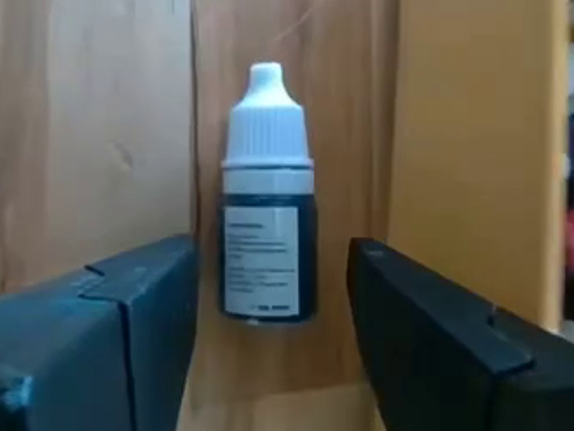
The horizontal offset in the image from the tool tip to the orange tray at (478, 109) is 3.2 cm right.
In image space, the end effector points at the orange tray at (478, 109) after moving up.
